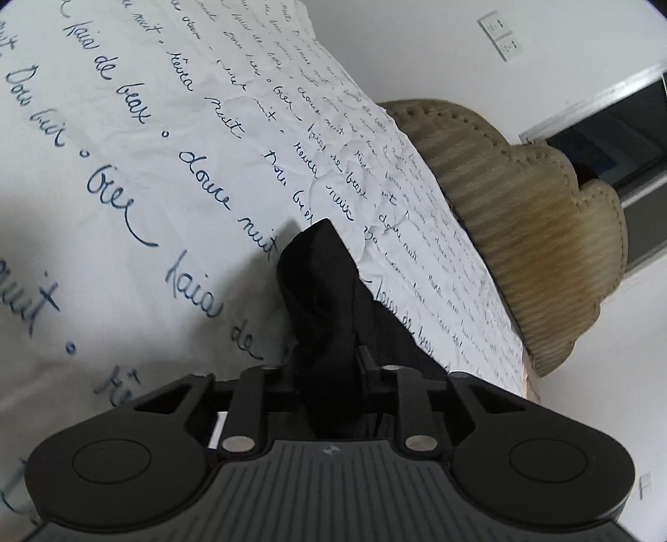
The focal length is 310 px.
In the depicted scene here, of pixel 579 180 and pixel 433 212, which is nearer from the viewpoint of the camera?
pixel 433 212

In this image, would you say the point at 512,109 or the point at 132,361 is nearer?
the point at 132,361

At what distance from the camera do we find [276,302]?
196 millimetres

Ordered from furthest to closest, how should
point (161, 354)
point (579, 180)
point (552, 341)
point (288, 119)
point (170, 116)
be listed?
1. point (552, 341)
2. point (579, 180)
3. point (288, 119)
4. point (170, 116)
5. point (161, 354)

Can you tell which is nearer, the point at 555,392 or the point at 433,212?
the point at 433,212

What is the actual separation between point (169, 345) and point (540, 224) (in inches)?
55.91

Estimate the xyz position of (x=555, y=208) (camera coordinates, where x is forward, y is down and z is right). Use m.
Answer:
(1.056, -0.301, 0.951)

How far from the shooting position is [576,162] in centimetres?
99.6

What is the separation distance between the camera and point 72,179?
106 millimetres

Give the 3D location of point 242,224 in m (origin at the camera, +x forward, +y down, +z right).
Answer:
(0.196, -0.035, -0.057)

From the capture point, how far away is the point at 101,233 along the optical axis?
114 millimetres

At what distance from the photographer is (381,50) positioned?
32.94 inches

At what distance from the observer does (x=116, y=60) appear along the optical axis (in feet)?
0.46

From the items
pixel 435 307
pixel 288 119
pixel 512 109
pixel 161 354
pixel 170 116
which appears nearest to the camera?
pixel 161 354

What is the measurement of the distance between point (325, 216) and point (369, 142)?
10.23 inches

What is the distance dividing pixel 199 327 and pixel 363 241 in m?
0.22

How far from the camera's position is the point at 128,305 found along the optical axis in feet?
0.39

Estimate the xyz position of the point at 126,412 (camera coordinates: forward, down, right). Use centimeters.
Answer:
(6.2, 3.4, -5.2)

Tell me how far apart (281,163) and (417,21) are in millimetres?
951

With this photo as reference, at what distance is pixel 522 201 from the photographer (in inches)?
42.40

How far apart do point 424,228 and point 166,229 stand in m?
0.45

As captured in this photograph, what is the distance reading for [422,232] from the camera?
49.4cm

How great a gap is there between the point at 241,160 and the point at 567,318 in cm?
196.1
